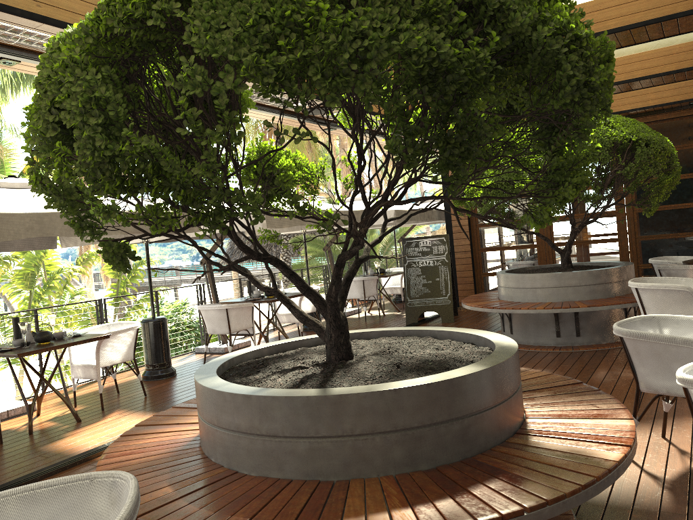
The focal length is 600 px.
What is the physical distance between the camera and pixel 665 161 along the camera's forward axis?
636 centimetres

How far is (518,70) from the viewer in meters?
2.24

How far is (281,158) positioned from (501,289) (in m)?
4.27

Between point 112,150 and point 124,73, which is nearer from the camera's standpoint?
point 112,150

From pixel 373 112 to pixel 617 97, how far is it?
4150 millimetres

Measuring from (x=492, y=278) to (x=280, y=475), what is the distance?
901 centimetres

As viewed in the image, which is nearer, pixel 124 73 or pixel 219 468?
pixel 124 73

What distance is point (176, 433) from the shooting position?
10.1 ft

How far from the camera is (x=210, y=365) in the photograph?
3104 millimetres

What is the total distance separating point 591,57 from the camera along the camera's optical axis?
6.80 feet

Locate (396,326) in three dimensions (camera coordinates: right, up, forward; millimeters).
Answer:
(809, -1243, 9628)

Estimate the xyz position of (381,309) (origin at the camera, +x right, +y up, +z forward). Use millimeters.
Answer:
(647, -1136, 11135)

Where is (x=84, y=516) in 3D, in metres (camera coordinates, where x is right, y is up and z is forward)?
(-0.81, -0.82, 1.85)

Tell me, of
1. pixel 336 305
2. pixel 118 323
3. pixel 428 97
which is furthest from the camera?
pixel 118 323

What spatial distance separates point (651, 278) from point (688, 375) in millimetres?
4158

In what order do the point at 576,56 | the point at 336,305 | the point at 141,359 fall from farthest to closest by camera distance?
the point at 141,359
the point at 336,305
the point at 576,56

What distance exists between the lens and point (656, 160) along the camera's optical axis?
628 cm

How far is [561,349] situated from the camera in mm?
6618

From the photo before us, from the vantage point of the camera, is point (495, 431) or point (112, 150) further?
point (495, 431)

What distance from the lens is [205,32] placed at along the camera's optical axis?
66.7 inches

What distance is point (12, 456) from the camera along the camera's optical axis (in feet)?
15.4

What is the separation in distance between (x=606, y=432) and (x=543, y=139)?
1.41m

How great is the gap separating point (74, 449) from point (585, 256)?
825 centimetres
